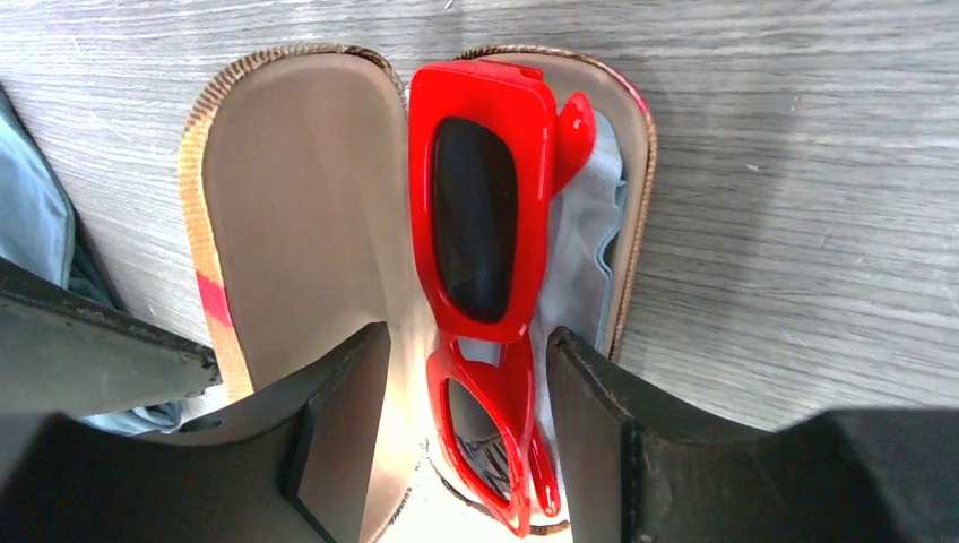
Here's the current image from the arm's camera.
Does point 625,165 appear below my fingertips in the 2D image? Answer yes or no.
no
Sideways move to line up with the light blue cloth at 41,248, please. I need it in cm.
left: 29.1 cm
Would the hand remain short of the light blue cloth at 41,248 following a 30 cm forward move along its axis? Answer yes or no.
no
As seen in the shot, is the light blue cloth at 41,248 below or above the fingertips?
above
